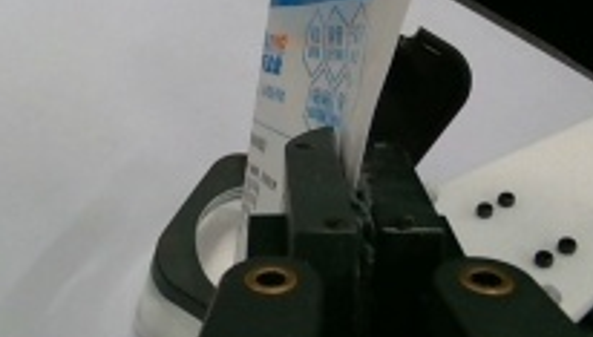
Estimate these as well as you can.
Input: Which is farther out, the surface at [525, 90] or the surface at [76, 76]? Answer in a sentence.
Output: Given the surface at [525, 90] and the surface at [76, 76], the farther one from the lens is the surface at [525, 90].
Input: How far back from the lens is the surface at [21, 321]? Answer in a sentence.
Output: The distance from the camera to the surface at [21, 321] is 0.285 m.
Input: how much deeper in the frame is the surface at [102, 67] than the surface at [4, 332]
Answer in a sentence.
Output: The range offset of the surface at [102, 67] beyond the surface at [4, 332] is 0.101 m.
Input: Identify whichever of the surface at [251, 312] and the surface at [427, 136] lies farther from the camera. Answer in a sentence.
Output: Of the surface at [251, 312] and the surface at [427, 136], the camera is farther from the surface at [427, 136].
Input: Please give distance of the surface at [4, 332] from the surface at [525, 90]. Answer in a sentence.
Output: distance from the surface at [4, 332] to the surface at [525, 90] is roughly 0.404 m
